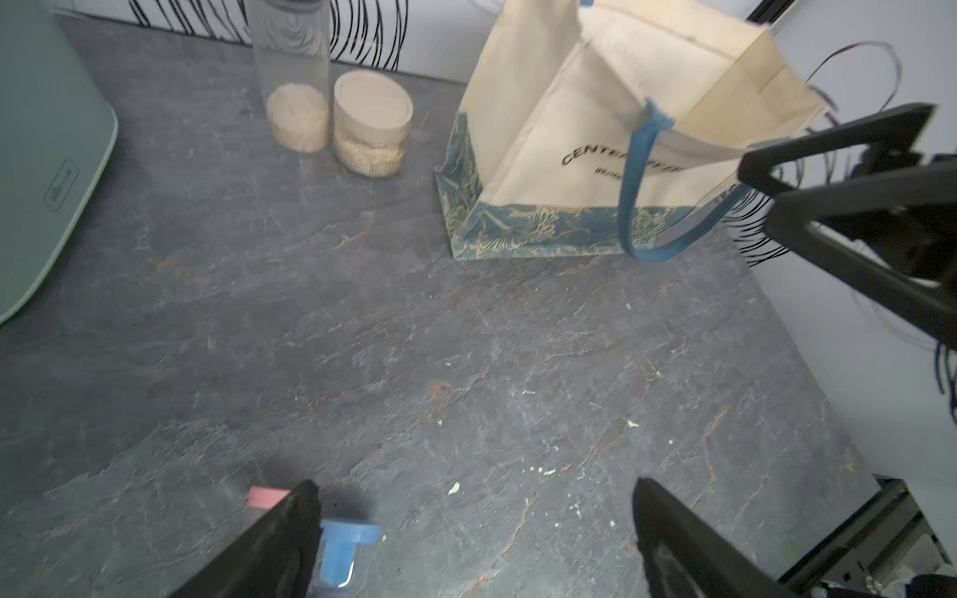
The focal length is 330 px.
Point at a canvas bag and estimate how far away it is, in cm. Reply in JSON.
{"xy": [616, 108], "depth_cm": 24.5}
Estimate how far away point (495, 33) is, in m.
0.291
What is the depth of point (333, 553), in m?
0.229
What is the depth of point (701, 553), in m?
0.066
